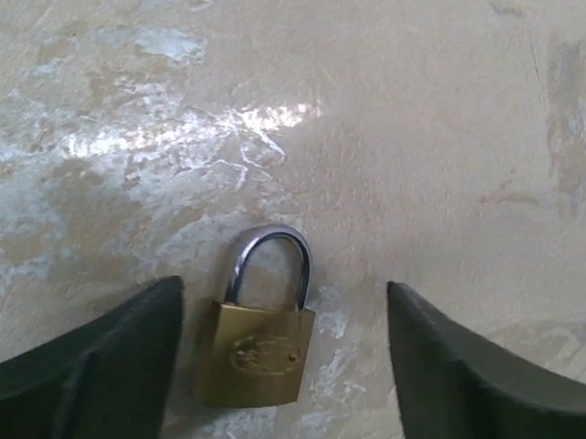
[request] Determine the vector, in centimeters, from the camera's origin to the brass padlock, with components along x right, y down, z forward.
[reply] [-1.7, 4.0, 14.6]
